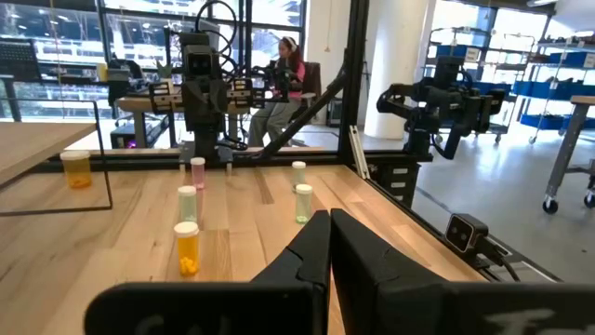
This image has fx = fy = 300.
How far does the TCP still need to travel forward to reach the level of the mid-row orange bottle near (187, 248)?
20.4 centimetres

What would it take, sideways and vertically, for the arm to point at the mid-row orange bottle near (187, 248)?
left 14.4 centimetres, down 15.2 centimetres

